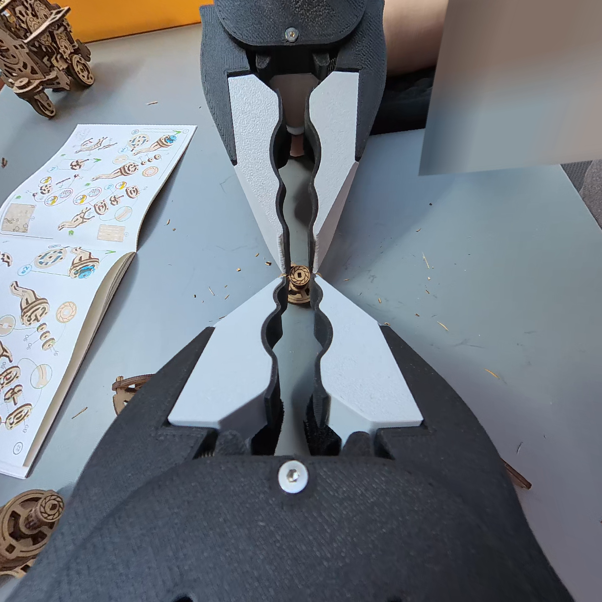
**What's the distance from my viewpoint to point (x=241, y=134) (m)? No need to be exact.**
0.13 m.

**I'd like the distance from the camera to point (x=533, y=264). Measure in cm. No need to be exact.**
16 cm.

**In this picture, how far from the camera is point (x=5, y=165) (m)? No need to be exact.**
0.26 m.

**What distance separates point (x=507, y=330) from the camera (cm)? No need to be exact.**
15 cm.

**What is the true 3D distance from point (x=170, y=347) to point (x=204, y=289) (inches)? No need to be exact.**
2 in.

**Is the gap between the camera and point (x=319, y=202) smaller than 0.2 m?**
Yes.

